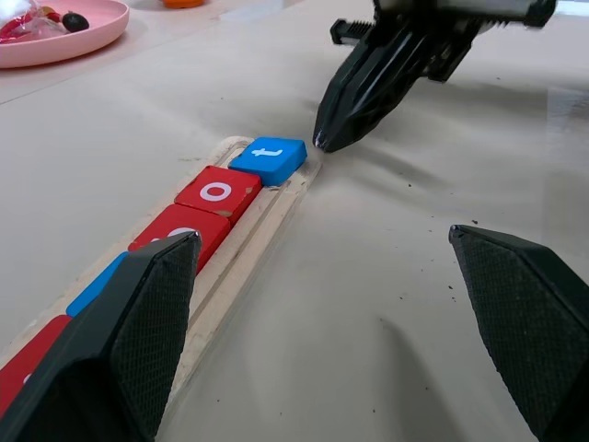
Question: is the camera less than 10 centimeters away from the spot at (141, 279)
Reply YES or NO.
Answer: YES

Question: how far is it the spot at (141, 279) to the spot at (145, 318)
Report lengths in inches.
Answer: 0.3 inches

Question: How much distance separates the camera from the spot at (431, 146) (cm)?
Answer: 21.9 centimeters from the camera.

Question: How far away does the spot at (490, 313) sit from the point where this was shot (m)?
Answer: I'd estimate 0.085 meters.

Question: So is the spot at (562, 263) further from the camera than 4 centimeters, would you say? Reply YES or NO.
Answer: YES

